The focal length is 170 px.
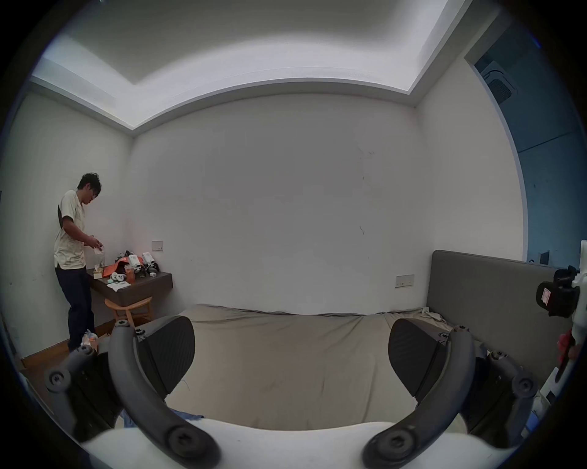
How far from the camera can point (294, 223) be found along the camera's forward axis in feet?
4.012

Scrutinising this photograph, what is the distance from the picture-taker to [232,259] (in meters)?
1.268

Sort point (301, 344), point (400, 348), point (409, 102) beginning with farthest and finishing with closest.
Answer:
point (409, 102), point (301, 344), point (400, 348)

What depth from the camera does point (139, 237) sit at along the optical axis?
4.432 ft

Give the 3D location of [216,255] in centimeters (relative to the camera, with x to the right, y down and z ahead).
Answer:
(-60.9, 16.1, 127.8)

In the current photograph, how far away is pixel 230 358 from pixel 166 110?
2138mm

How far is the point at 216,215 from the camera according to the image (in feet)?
4.162

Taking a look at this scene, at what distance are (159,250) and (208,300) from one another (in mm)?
691

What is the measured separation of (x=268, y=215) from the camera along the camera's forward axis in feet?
4.055

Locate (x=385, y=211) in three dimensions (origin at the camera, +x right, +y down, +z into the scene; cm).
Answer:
(67.6, -17.6, 117.0)

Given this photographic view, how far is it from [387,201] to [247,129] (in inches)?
48.86

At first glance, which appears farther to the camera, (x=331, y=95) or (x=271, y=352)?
(x=331, y=95)

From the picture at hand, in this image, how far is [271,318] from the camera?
3.791 feet

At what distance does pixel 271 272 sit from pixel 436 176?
5.101 ft

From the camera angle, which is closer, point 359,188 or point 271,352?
point 271,352

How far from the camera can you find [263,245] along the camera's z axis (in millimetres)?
1244

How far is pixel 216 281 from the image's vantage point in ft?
4.217

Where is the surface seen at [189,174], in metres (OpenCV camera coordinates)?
(-0.902, -0.525, 1.281)

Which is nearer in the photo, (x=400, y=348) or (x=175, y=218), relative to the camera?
(x=400, y=348)

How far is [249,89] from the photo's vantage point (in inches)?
42.99

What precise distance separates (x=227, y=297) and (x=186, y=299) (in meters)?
0.449

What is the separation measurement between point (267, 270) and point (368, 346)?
846 mm

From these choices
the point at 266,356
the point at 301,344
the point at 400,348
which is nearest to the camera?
the point at 400,348
